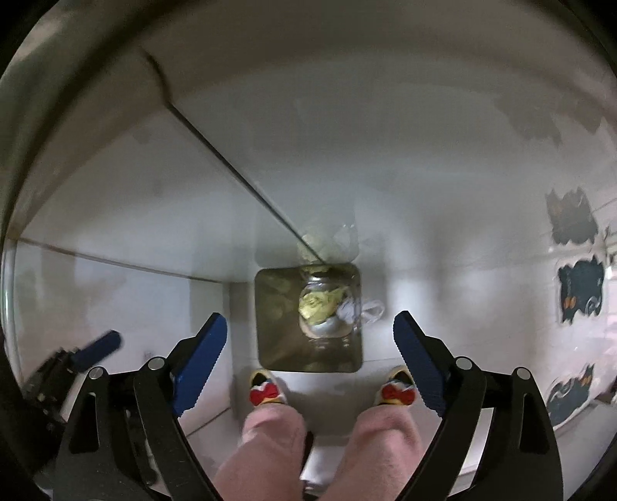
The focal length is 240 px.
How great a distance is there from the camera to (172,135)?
0.07 m

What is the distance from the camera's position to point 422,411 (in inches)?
23.28

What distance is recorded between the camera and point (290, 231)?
215 mm

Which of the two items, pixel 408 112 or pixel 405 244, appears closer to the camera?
pixel 408 112

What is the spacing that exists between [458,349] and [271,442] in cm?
63.0

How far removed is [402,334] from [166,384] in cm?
10.2

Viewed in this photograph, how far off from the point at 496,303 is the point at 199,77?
91.7cm

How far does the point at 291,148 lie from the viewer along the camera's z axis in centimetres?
9.3

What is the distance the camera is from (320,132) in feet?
0.27

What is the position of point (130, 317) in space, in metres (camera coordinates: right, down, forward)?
(-0.352, 0.128, 0.364)

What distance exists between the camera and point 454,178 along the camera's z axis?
111 millimetres

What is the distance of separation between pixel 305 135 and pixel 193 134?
4.5 cm

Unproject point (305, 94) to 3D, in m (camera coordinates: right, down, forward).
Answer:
(0.000, -0.050, 0.064)

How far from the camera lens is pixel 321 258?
1.207 ft

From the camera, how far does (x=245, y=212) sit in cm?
16.6

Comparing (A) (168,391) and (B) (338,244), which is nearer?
(A) (168,391)
